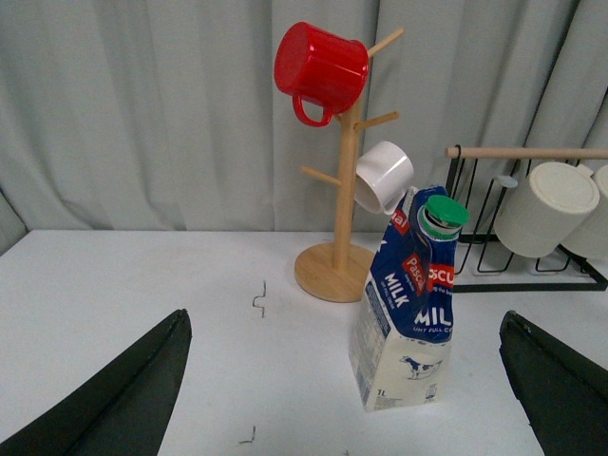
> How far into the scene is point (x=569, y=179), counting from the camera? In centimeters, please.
43.3 centimeters.
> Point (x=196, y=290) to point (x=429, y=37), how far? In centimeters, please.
43.0 centimeters.
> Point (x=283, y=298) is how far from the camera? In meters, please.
0.500 meters.
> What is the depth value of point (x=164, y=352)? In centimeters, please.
8.4 centimeters.
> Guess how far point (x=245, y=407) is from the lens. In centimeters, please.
36.5 centimeters.
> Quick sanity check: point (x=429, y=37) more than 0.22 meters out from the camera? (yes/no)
Yes.
